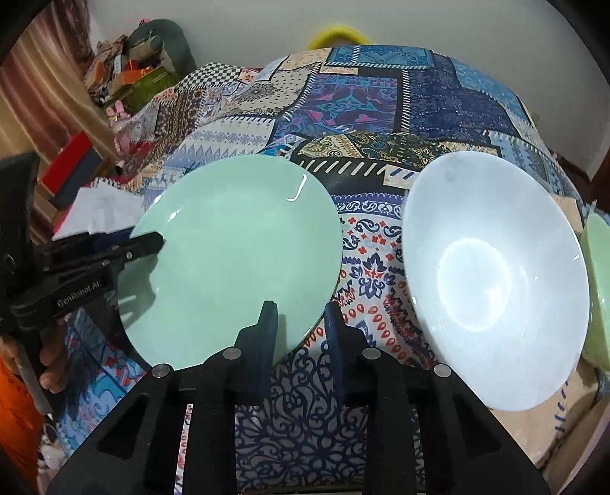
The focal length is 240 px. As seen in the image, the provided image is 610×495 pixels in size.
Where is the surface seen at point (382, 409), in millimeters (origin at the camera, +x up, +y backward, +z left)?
(-42, -50, -23)

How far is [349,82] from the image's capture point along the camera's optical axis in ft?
1.28

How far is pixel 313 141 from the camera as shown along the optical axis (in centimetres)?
21.7

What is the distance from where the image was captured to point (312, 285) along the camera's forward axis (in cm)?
13.7

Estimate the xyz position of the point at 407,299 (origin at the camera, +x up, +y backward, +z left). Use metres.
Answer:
(-0.026, -0.120, -0.061)

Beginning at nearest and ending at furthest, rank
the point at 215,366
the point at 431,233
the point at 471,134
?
the point at 215,366, the point at 431,233, the point at 471,134

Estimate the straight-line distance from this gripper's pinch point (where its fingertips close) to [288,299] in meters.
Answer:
0.01

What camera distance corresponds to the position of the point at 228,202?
0.19m

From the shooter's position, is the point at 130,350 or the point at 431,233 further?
the point at 130,350

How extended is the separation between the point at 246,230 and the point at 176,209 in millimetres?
78

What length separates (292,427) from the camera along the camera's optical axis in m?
0.10

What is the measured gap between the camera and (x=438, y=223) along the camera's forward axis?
0.11 meters

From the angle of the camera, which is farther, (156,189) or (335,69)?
(335,69)

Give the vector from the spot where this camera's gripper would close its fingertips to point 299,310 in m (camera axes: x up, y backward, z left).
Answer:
(0.004, -0.002, 0.001)

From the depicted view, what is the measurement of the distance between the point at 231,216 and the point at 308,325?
0.11m

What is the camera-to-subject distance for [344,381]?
6.7 centimetres

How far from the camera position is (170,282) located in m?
0.16

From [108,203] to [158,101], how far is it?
1.384ft

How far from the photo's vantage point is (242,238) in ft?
0.56

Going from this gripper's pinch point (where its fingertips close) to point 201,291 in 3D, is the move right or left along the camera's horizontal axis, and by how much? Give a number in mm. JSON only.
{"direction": "left", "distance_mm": 69}

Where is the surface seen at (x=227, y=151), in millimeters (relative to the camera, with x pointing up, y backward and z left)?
(172, -362, 119)

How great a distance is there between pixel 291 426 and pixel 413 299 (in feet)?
0.28

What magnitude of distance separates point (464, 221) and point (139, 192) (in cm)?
60.2

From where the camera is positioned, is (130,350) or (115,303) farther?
(115,303)

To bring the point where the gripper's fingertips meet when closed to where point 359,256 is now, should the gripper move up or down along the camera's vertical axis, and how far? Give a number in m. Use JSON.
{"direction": "up", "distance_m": 0.035}

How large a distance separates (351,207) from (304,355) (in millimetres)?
98

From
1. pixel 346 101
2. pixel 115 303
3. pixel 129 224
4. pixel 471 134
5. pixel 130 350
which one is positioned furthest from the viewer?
pixel 129 224
